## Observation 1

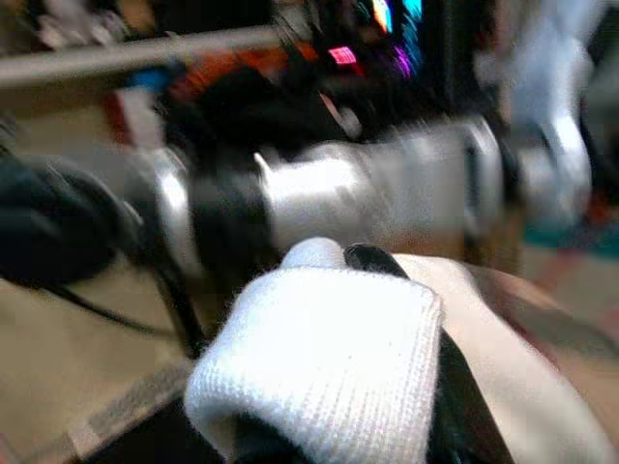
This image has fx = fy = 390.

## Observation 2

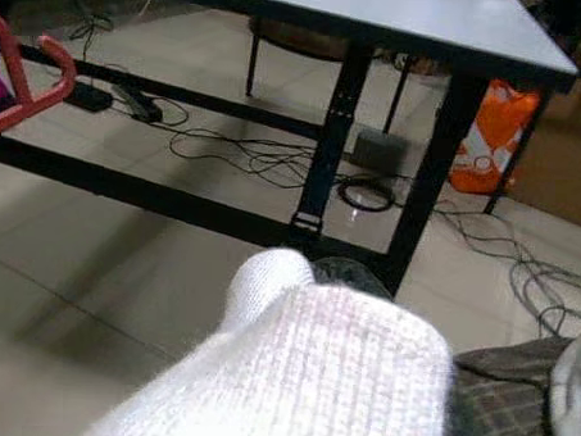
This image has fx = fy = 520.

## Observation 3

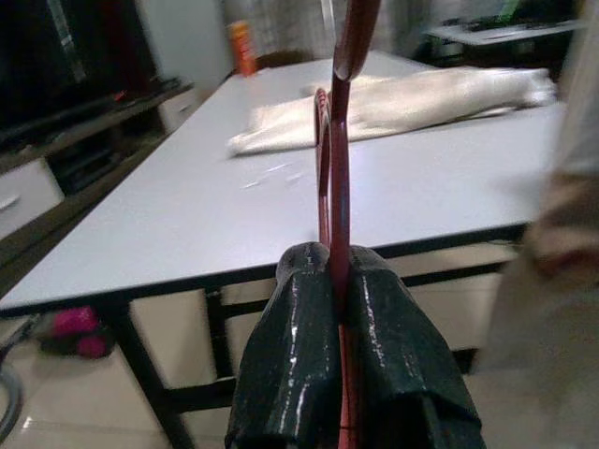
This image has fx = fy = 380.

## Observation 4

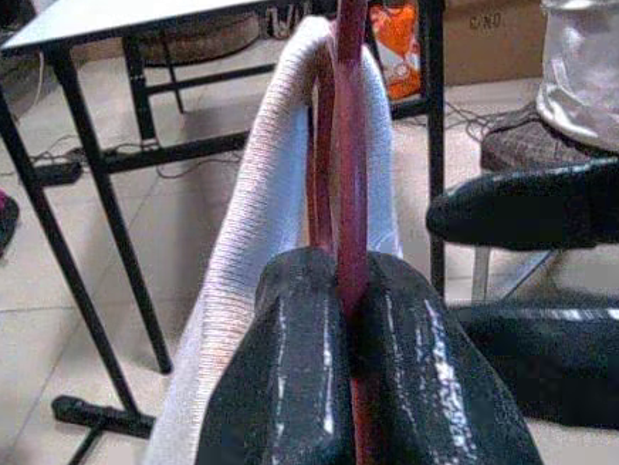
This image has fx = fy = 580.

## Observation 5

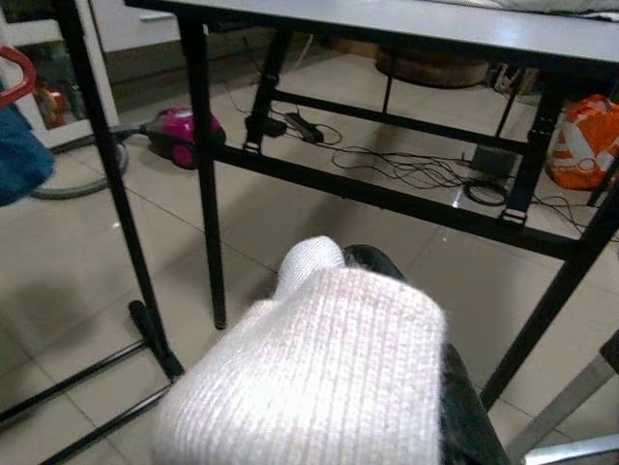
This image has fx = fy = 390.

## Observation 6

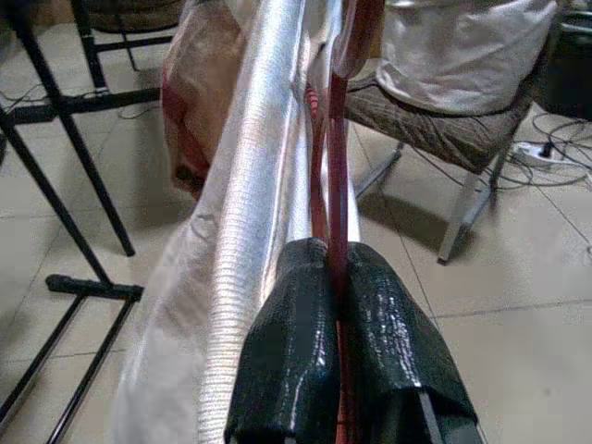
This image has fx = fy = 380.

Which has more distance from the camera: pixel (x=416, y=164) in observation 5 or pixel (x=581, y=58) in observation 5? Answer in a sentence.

Pixel (x=416, y=164) in observation 5 is farther.

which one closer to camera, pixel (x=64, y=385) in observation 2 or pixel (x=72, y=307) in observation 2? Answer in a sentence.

Pixel (x=64, y=385) in observation 2 is nearer.

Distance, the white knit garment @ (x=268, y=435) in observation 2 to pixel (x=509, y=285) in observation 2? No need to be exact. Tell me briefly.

Somewhere around 53in.

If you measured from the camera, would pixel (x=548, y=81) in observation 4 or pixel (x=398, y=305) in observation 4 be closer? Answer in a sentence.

Pixel (x=398, y=305) in observation 4 sits closer.

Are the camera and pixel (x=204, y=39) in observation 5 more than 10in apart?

yes

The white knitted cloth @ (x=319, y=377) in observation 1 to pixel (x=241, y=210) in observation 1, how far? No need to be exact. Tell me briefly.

Roughly 6in.

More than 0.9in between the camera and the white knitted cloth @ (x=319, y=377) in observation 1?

yes

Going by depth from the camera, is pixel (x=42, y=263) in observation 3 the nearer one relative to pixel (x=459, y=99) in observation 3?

yes

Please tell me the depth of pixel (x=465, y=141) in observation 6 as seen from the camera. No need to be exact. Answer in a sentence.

It's 32in away.

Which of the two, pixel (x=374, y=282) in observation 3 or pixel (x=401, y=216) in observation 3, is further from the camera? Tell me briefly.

Farther: pixel (x=401, y=216) in observation 3

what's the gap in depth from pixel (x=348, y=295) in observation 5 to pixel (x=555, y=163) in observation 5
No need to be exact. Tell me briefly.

54in more distance.

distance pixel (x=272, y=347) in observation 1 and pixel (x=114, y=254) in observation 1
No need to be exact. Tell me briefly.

roughly 7in

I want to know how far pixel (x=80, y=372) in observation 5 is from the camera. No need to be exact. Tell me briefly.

30in or so.

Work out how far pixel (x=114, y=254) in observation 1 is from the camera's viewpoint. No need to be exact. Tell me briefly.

Around 8in.

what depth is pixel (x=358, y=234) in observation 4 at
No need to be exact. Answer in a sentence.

It's about 3in away.

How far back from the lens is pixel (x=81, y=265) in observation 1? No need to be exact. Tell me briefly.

Roughly 8in from the viewpoint.

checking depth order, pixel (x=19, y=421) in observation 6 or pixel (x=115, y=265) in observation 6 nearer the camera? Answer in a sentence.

The nearer one is pixel (x=19, y=421) in observation 6.

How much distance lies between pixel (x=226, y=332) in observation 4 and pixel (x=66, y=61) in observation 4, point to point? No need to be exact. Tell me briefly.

approx 32in

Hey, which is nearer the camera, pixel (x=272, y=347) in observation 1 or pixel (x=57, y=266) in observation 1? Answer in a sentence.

Pixel (x=272, y=347) in observation 1 is closer.

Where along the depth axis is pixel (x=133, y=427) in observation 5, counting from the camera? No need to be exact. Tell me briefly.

Around 28in.

